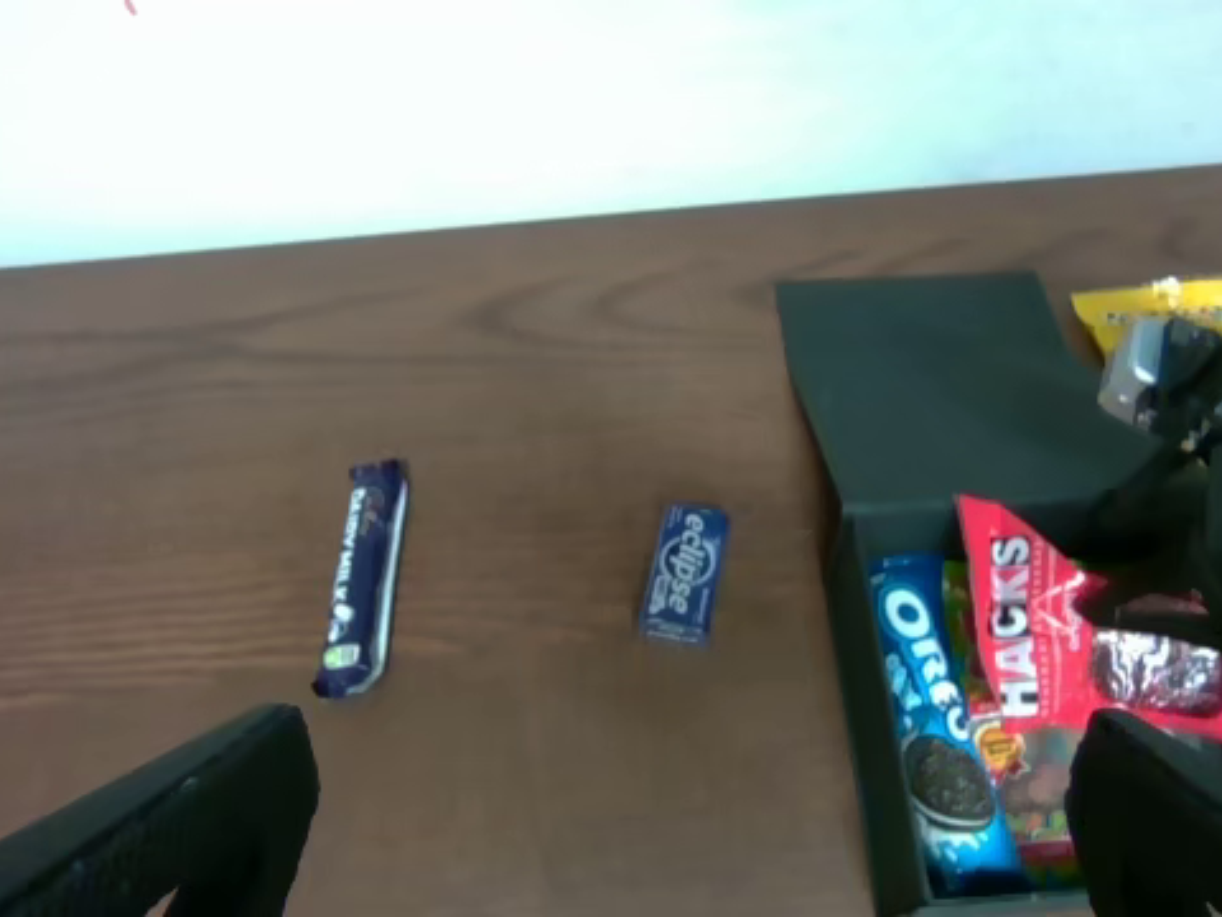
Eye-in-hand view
Would sliding the blue Cadbury Dairy Milk bar near (378, 510) a little leftward in the image bring it nearer to the Oreo bar near (683, 584)?
=> no
If the Oreo bar near (683, 584) slid into the blue Cadbury Dairy Milk bar near (378, 510), which way would the blue Cadbury Dairy Milk bar near (378, 510) get knocked from the camera's view, left or right?
=> left
